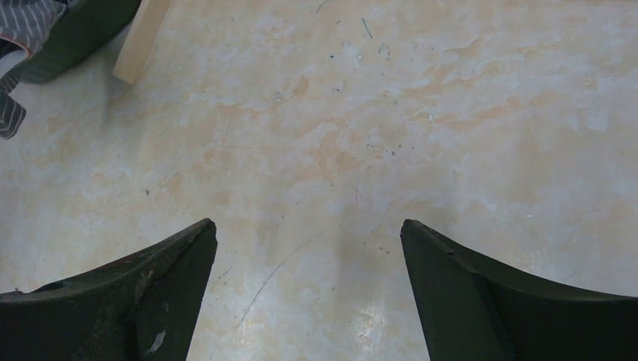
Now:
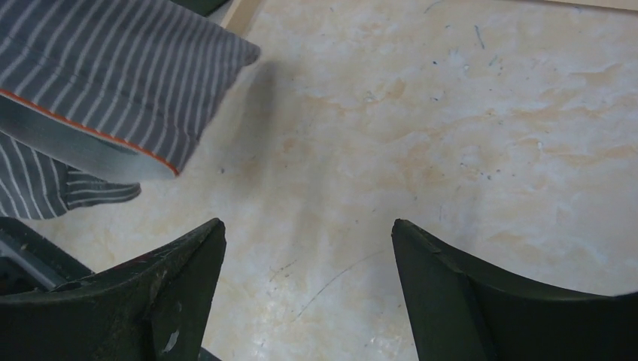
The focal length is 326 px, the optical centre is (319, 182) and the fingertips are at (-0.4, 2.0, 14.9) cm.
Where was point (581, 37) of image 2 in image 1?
[448, 18]
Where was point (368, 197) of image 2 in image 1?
[290, 192]
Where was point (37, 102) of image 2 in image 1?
out of view
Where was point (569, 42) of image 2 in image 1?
[440, 23]
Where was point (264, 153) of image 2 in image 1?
[186, 167]
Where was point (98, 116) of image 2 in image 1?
out of view
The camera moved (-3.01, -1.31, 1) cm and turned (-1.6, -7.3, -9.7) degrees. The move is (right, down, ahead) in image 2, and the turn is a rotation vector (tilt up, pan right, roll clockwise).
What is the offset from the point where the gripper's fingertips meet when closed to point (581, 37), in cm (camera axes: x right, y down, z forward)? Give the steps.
In image 1: (448, 18)
Lens distortion: small
Corrected for the turn = (448, 18) rotated by (1.6, 7.3, 9.7) degrees = (531, 25)
Shift in x = 531 - 581 = -50 px
Pixels from centre = 531 - 319 = 212 px
Depth = (focal length * move right - pixels from centre * move ahead) / shift = (326 * (-3.01) - 212 * 1) / (-50) = (-981.26 - 212) / (-50) = -1193.26 / (-50) = 23.9 cm
Right of the camera ≈ 19.5 cm
Down from the camera ≈ -10.8 cm
From the fingertips = (right, down, depth) - fingertips = (19.5, -10.8, 23.9) - (-0.4, 2.0, 14.9) = (19.9, -12.8, 9.0) cm
Would the fingertips close on that exact spot? no
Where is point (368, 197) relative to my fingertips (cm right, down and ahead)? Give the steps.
In image 1: (290, 192)
Lens distortion: small
Corrected for the turn = (290, 192) rotated by (1.6, 7.3, 9.7) degrees = (331, 181)
Shift in x = 331 - 368 = -37 px
Pixels from centre = 331 - 319 = 12 px
Depth = (focal length * move right - pixels from centre * move ahead) / shift = (326 * (-3.01) - 12 * 1) / (-37) = (-981.26 - 12) / (-37) = -993.26 / (-37) = 26.8 cm
Right of the camera = (x - centre x) * depth / focal length = (368 - 319) * 26.8 / 326 = 4.0 cm
Down from the camera = (y - centre y) * depth / focal length = (197 - 182) * 26.8 / 326 = 1.2 cm
From the fingertips = (right, down, depth) - fingertips = (4.0, 1.2, 26.8) - (-0.4, 2.0, 14.9) = (4.4, -0.8, 11.9) cm
Would the fingertips close on that exact spot? no
